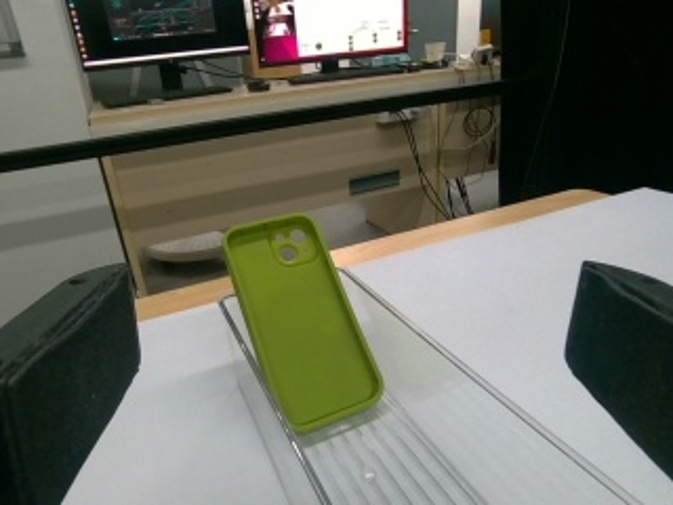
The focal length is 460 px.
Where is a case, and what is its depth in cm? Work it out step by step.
Location: (303, 320)
Edge pixels: (257, 222), (340, 419)
Size in the image = √((340 - 257)² + (419 - 222)²) = 214 px
Real size ≈ 15.4 cm
Distance from the camera = focal length · real size / size in the image = 460 · 15.4 / 214 = 33.1 cm
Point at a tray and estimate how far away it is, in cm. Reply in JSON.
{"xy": [444, 419], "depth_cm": 29.8}
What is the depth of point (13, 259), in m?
1.301
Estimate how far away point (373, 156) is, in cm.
164.0
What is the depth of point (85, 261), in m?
1.378
